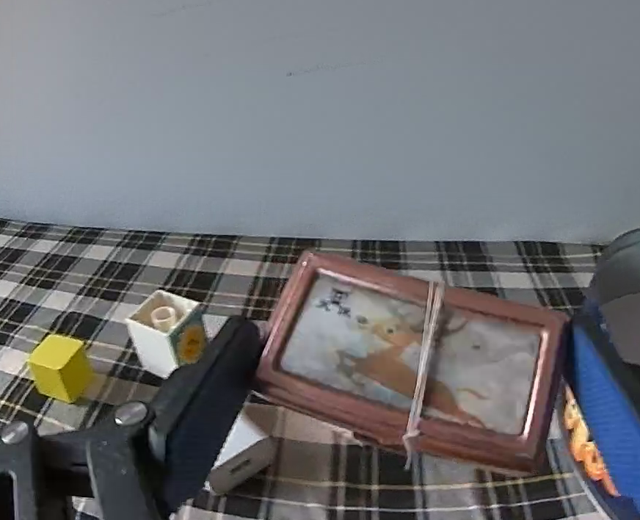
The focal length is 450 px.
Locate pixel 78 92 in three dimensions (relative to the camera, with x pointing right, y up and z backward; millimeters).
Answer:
(-227, 139, -346)

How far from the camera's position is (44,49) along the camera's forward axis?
0.329 meters

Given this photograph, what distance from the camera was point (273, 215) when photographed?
380 millimetres

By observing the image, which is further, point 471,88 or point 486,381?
point 471,88

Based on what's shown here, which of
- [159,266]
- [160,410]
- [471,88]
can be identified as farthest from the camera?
[159,266]

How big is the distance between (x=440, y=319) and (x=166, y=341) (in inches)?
6.38

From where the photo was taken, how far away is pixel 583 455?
17.2cm

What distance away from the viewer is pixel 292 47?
310 millimetres

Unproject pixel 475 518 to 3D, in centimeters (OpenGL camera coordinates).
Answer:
(6.2, -11.8, -16.8)

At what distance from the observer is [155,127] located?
35.4cm

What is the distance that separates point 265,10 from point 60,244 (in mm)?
278

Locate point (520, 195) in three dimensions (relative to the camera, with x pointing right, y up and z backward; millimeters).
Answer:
(167, 52, -349)

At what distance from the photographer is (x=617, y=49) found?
27.2 cm

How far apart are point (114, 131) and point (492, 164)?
32.8cm

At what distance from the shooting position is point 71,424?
21.2 cm

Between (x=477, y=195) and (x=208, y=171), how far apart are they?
22.6 cm

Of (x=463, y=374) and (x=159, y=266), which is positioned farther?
(x=159, y=266)

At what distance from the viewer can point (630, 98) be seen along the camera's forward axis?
0.955ft

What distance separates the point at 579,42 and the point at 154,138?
0.359m

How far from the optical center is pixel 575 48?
27.9cm

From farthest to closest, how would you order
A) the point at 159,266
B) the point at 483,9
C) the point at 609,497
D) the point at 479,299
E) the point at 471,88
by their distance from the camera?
the point at 159,266, the point at 471,88, the point at 483,9, the point at 609,497, the point at 479,299

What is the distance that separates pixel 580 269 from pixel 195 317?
0.968ft

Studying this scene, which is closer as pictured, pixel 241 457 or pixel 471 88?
pixel 241 457
